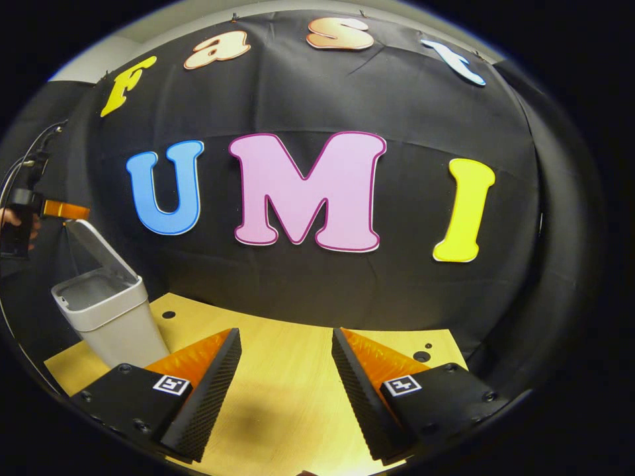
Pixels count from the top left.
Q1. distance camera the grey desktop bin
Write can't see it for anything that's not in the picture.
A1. 238 millimetres

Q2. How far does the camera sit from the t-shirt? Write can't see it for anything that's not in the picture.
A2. can't see it

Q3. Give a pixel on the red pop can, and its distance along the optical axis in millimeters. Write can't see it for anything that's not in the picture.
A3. can't see it

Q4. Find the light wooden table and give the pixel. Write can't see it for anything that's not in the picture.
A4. (287, 344)

